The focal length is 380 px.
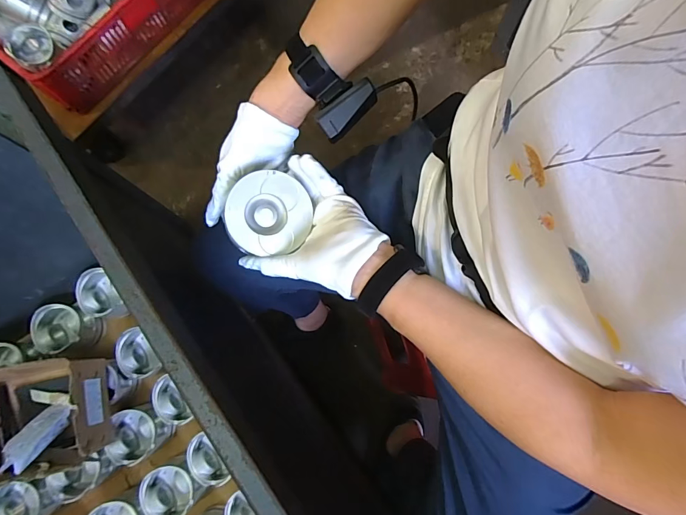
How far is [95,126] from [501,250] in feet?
3.634

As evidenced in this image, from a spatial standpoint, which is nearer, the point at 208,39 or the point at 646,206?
the point at 646,206

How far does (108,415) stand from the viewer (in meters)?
0.663

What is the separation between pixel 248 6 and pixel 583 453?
4.330 ft

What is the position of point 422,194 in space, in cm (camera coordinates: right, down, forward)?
(8.0, -6.3, 38.1)

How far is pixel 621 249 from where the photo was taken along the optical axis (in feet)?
0.558

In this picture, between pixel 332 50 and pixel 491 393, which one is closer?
pixel 491 393

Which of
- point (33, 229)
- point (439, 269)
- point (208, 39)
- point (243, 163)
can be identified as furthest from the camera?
point (208, 39)

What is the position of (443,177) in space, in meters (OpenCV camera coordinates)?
(0.097, -0.078, 0.366)

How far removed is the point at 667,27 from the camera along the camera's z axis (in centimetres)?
13.5

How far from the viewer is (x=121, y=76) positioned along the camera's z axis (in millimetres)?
999

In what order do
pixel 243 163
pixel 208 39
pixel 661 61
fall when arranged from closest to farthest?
pixel 661 61 < pixel 243 163 < pixel 208 39

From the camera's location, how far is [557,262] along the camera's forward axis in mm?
252

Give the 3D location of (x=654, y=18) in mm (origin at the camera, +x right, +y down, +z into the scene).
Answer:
(115, -88, 139)

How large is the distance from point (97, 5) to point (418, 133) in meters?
0.979

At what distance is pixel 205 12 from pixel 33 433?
1045 mm

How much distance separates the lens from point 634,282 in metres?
0.169

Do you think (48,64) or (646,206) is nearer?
(646,206)

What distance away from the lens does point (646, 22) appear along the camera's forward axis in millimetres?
141

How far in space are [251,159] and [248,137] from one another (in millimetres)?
24

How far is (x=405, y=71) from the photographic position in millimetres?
1108

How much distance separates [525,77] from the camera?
0.620 feet

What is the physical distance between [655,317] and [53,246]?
79.1 cm
